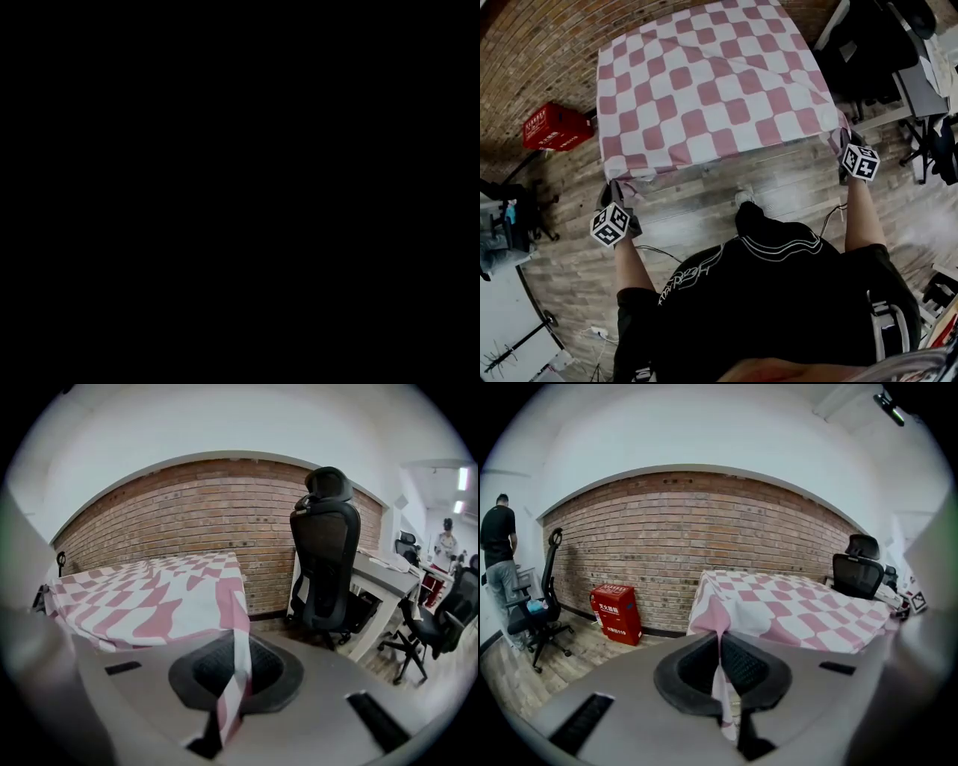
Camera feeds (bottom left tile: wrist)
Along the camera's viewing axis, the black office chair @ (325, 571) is 482 mm out.
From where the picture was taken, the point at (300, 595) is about 678 mm away.
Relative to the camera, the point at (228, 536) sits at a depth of 839 mm.
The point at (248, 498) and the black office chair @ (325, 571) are 714 mm apart.
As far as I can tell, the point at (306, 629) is 985 mm from the camera.
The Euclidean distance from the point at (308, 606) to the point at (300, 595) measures 99 mm.
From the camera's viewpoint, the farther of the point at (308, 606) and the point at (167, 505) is the point at (167, 505).
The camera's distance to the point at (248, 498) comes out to 749 mm.
